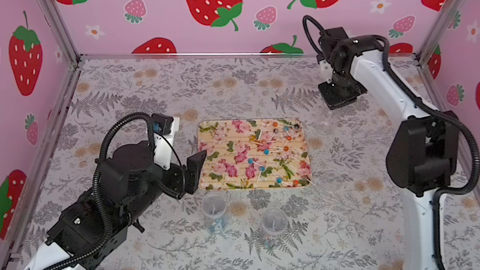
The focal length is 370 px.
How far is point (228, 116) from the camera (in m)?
1.09
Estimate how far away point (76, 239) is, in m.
0.49
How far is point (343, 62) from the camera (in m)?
0.75
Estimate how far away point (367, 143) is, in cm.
103.1
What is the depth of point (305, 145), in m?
1.01
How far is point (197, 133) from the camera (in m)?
1.03
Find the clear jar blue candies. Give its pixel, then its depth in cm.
(216, 214), 79.4 cm
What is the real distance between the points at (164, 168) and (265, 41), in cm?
72.3
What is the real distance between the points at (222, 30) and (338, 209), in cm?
63.4
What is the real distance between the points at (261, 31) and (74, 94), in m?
0.62
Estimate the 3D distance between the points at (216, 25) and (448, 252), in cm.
87.0
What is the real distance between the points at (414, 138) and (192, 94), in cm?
70.3
